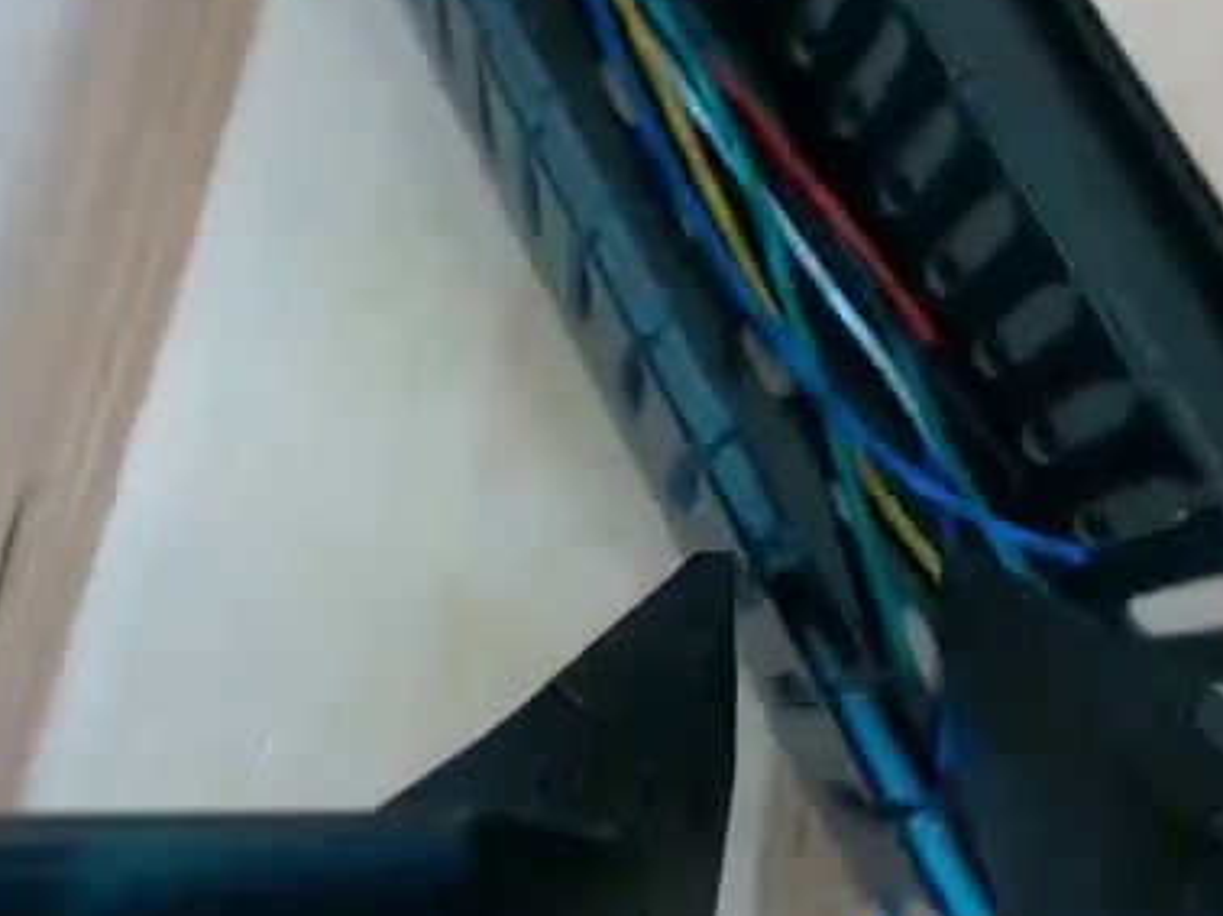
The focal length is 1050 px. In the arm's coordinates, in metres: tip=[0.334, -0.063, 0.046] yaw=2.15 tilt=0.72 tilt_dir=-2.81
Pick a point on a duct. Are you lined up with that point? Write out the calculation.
Duct: pixel (816, 629)
Going straight down, the gripper lands at: (786, 630)
Offset right in the picture ~ 0.004 m
Offset up in the picture ~ 0.000 m
Picture right, in the arm's axes = (cos(yaw), sin(yaw)) = (cos(2.15), sin(2.15)) = (-0.547, 0.837)
Picture up, in the arm's axes = (-sin(yaw), cos(yaw)) = (-0.837, -0.547)
Move = offset right * picture right + offset up * picture up = 0.004 * (-0.547, 0.837) + 0.000 * (-0.837, -0.547) = (-0.002, 0.003) m
Goal = tip + move = (0.334, -0.063) + (-0.002, 0.003) = (0.332, -0.060) m
Distance to move = sqrt((-0.002)**2 + 0.003**2) = 0.004 m
Lined up (within 0.02 m)? 0.004 < 0.02, so yes
